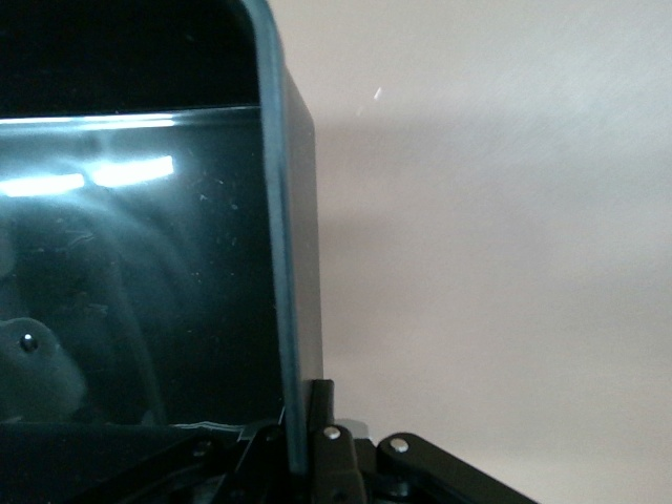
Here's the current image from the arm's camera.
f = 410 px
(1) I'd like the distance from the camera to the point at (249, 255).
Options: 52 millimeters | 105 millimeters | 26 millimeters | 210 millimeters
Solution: 210 millimeters
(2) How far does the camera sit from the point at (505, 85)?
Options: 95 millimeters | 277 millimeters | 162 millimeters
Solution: 277 millimeters
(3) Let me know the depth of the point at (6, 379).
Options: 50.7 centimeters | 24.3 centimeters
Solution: 24.3 centimeters
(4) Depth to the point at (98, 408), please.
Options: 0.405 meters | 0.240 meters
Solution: 0.240 meters
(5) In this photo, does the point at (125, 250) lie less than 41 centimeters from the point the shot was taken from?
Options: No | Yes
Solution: Yes
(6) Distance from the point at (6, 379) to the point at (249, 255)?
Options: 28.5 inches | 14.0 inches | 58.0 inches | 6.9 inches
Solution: 6.9 inches
